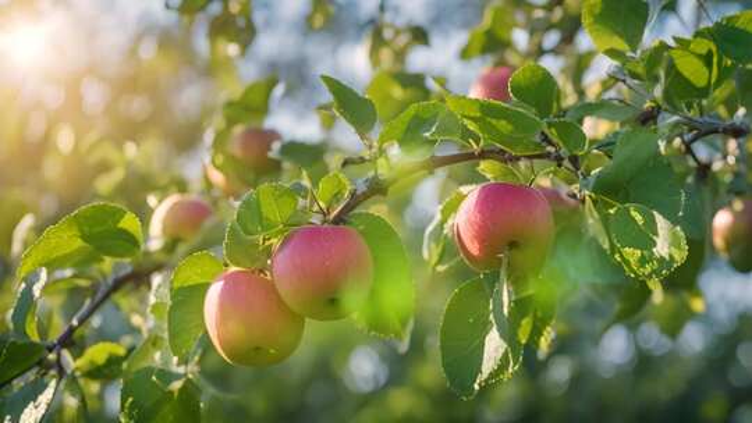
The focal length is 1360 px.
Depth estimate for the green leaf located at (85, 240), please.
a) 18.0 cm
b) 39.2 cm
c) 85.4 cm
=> c
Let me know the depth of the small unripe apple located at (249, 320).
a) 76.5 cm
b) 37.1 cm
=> a
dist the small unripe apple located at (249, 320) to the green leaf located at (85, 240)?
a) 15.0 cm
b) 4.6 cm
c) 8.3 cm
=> a
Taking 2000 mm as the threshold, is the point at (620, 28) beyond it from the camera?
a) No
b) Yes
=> a
